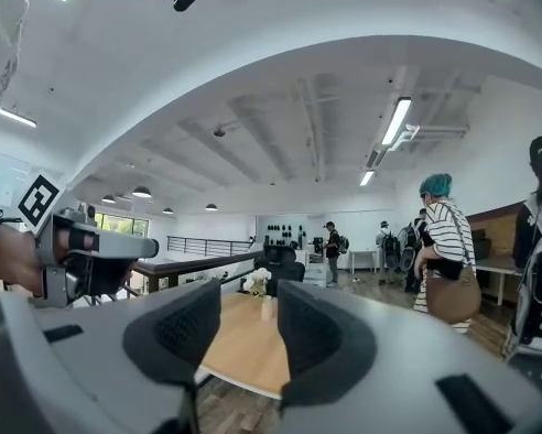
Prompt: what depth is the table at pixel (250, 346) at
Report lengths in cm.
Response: 61.9 cm.

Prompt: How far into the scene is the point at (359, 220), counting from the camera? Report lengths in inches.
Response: 228.1 in.

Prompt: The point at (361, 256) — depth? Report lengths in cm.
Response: 549.6 cm.

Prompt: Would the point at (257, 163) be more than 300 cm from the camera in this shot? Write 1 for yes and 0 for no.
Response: 1

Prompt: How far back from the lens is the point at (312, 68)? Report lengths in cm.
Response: 76.1 cm.

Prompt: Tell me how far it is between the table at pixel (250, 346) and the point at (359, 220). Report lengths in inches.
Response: 241.9 in.

